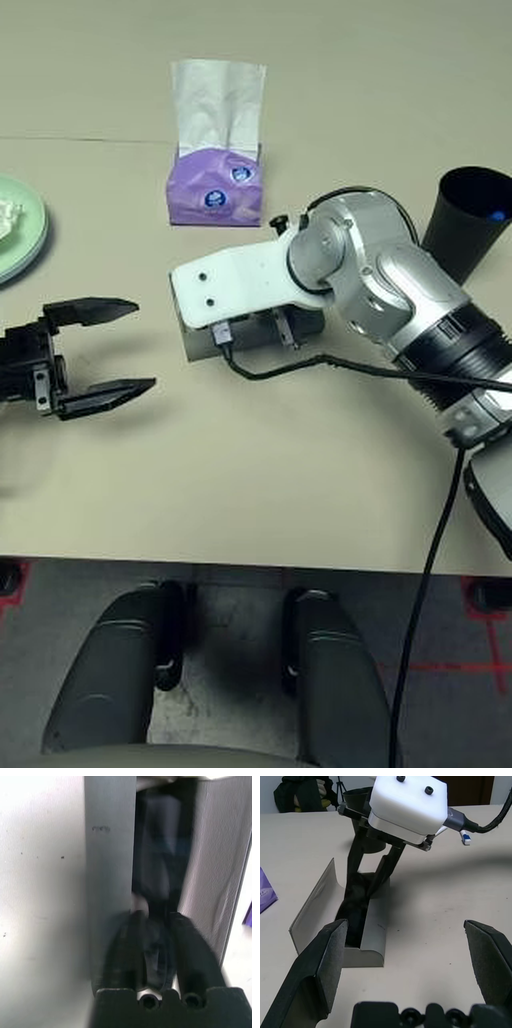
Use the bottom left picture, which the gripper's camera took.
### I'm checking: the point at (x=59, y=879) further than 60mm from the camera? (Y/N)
Y.

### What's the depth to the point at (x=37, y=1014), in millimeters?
Approximately 155mm.

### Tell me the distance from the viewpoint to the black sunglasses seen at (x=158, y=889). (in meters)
Approximately 0.140m.

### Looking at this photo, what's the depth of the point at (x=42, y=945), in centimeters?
Approximately 13.8cm.

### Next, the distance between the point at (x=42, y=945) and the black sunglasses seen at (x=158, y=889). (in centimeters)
Approximately 8.5cm.

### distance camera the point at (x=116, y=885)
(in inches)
Approximately 4.8in.

